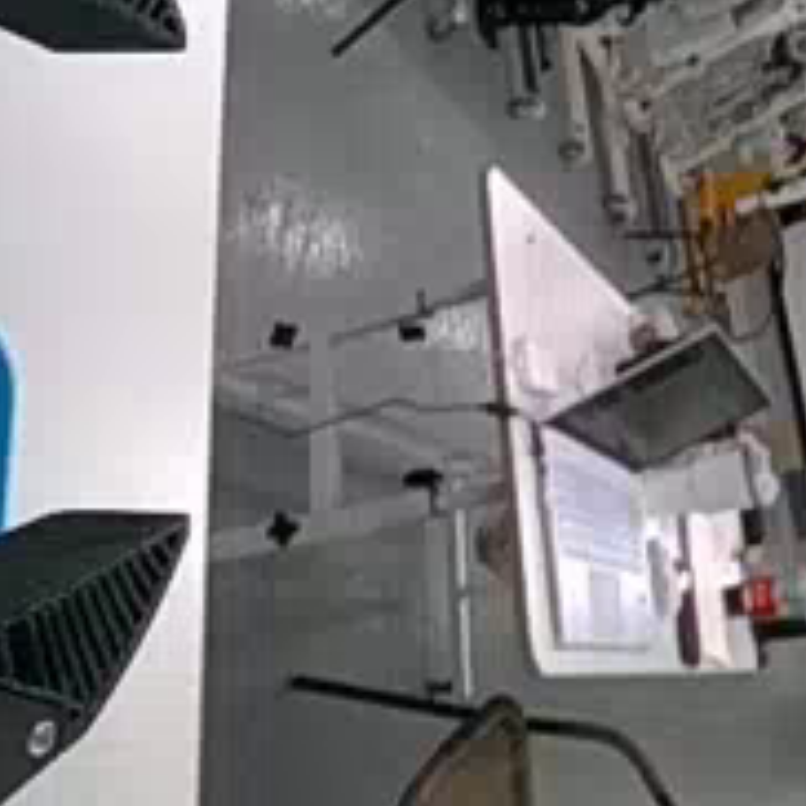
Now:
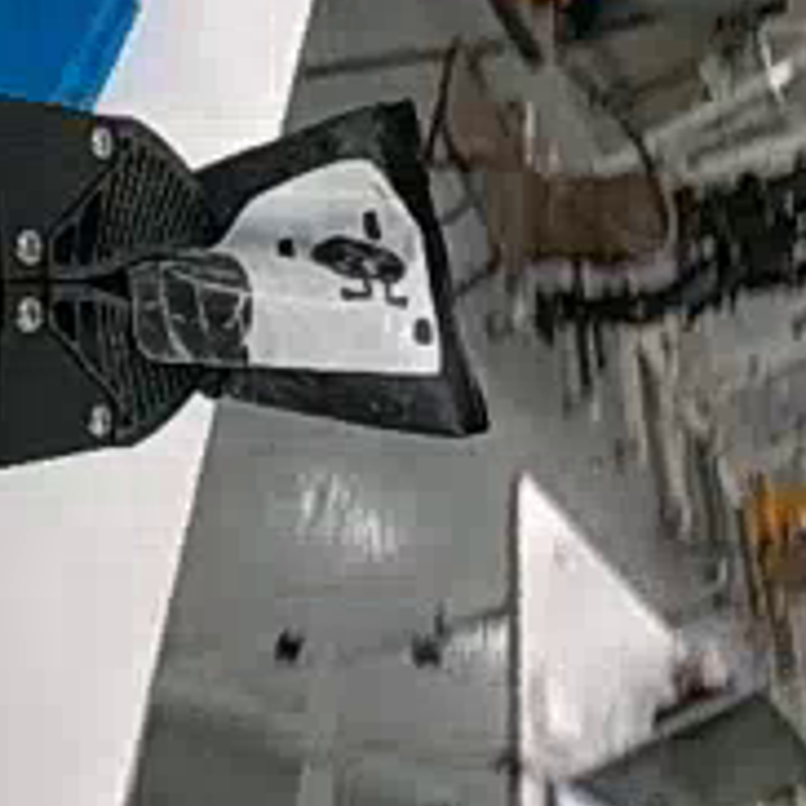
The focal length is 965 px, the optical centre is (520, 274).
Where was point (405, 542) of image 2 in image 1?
[369, 245]
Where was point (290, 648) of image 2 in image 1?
[286, 332]
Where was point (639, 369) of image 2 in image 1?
[582, 67]
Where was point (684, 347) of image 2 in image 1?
[625, 42]
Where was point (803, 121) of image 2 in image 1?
out of view
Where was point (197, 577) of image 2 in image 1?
hidden
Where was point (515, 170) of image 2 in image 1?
out of view
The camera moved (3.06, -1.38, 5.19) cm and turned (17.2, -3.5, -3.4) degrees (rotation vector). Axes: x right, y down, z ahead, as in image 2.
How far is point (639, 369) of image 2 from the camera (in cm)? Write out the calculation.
Match in image 1: (582, 67)
Lens distortion: small
Corrected for the turn = (582, 67) rotated by (-17.2, 3.5, 3.4) degrees = (644, 365)
Disparity in x = 644 - 639 = 5 px, too small to triangulate
Depth ~ 454.1 cm
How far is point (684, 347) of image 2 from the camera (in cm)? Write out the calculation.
Match in image 1: (625, 42)
Lens distortion: small
Corrected for the turn = (625, 42) rotated by (-17.2, 3.5, 3.4) degrees = (687, 344)
Disparity in x = 687 - 684 = 3 px, too small to triangulate
Depth ~ 527.1 cm
